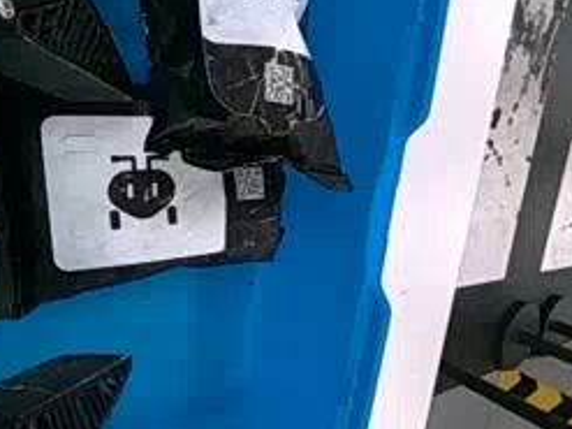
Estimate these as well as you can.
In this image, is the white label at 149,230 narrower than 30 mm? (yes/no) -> No.
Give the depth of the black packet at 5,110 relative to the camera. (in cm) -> Roughly 17.2 cm.
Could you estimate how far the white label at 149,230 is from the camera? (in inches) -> Roughly 7.9 in.
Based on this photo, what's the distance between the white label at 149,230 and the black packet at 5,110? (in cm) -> Roughly 6.5 cm.
